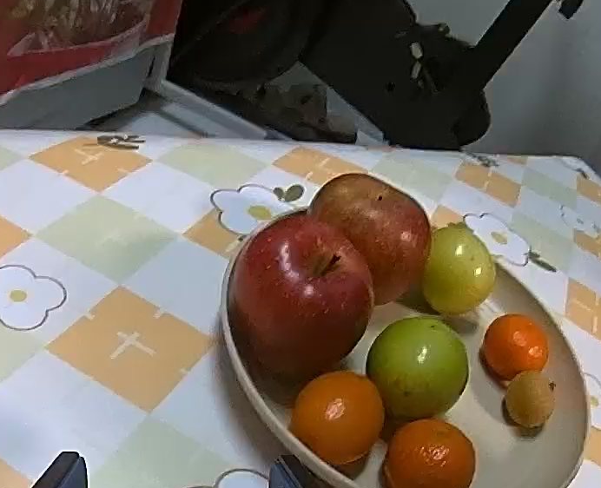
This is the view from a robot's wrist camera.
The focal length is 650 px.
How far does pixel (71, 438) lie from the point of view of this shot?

Approx. 23.3 cm

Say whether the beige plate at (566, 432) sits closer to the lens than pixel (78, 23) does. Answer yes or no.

Yes

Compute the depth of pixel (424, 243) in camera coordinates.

Approx. 32.3 cm

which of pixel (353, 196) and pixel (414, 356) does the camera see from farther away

Pixel (353, 196)

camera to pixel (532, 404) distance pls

Approx. 30.1 cm

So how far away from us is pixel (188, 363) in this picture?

Approx. 28.2 cm

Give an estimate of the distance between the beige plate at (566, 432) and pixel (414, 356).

Approx. 10.6 cm

